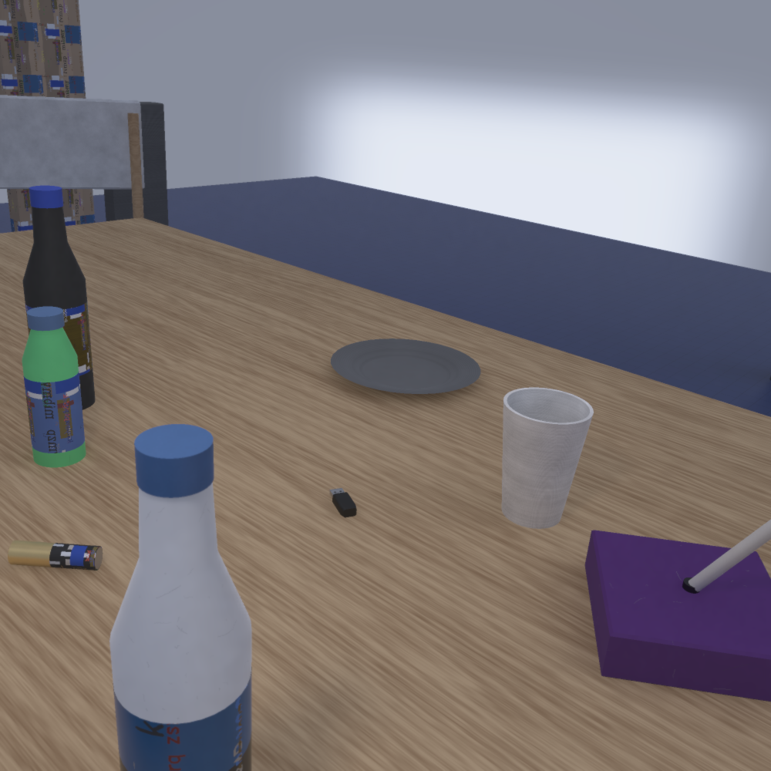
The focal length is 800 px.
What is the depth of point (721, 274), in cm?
441.3
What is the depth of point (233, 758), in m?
0.356
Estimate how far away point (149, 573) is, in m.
0.321
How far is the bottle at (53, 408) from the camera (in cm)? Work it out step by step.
Actual span ≈ 14.9 cm
Opposite edges: (44, 307), (59, 467)
Span in pixels = √((59 - 44)² + (467 - 307)²) = 161 px
Distance from the camera = focal length × actual span / span in pixels = 800 × 14.9 / 161 = 74.0 cm
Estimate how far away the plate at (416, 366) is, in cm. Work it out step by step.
Actual span ≈ 18.8 cm
Opposite edges: (330, 361), (480, 371)
Span in pixels = √((480 - 330)² + (371 - 361)²) = 150 px
Distance from the camera = focal length × actual span / span in pixels = 800 × 18.8 / 150 = 100.3 cm
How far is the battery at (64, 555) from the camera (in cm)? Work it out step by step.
Actual span ≈ 6.8 cm
Opposite edges: (8, 551), (102, 558)
Span in pixels = √((102 - 8)² + (558 - 551)²) = 94 px
Distance from the camera = focal length × actual span / span in pixels = 800 × 6.8 / 94 = 57.9 cm
